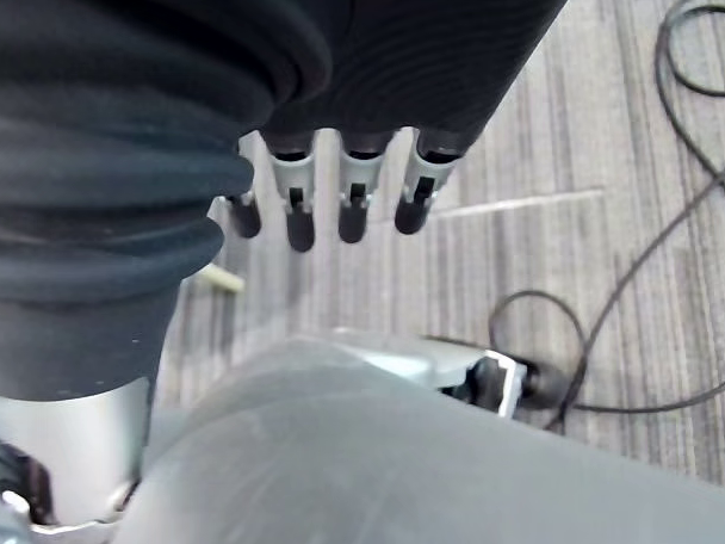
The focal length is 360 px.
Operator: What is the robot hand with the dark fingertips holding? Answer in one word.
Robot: Nothing
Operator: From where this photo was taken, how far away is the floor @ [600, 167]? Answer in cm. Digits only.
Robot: 47.3
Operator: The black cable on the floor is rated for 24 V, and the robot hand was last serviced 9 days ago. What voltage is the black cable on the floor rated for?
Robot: The black cable is rated for 24 V.
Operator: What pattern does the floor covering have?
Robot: Streaky grey stripes
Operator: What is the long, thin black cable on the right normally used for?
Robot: Carrying power or data
